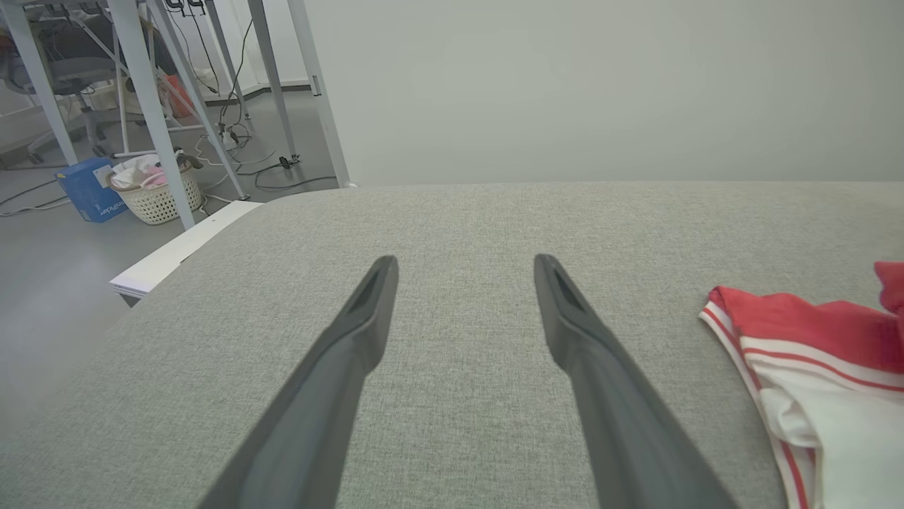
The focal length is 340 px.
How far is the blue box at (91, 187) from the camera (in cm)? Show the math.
True size ≈ 22.8 cm
Opposite edges: (81, 162), (104, 221)
Size in the image = sqrt((104 - 81)^2 + (221 - 162)^2) = 63 px
Depth = focal length * true size / size in the image = 340 * 22.8 / 63 = 123.0 cm
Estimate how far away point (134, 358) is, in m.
0.247
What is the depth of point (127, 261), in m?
1.053
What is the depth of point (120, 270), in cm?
102.0
